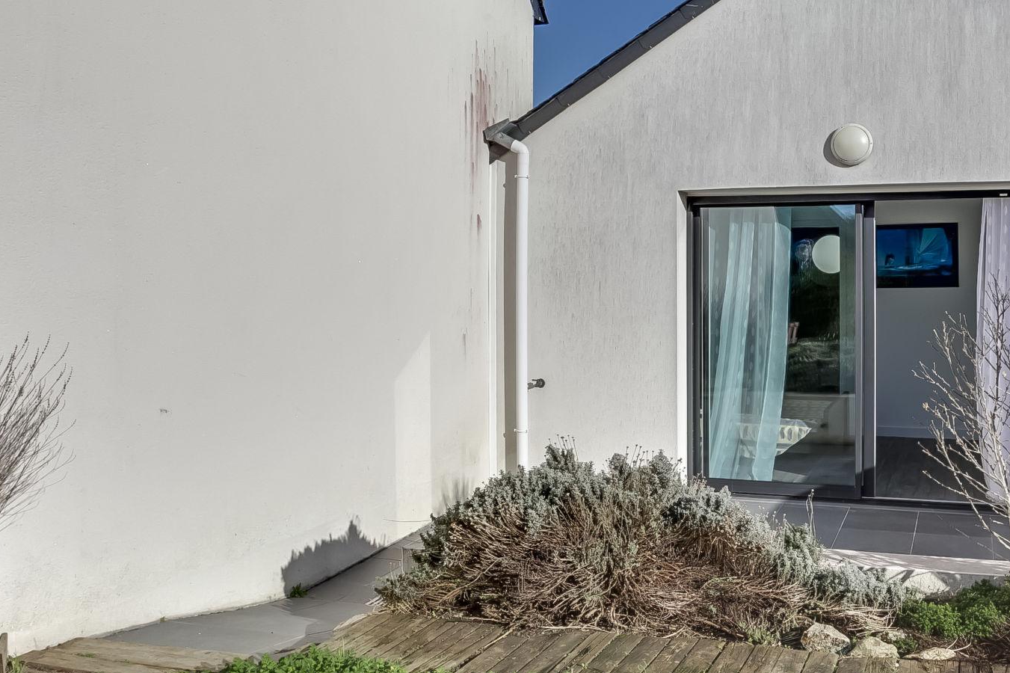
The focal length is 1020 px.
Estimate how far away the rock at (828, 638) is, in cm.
439.8
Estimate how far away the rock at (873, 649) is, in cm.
421.1
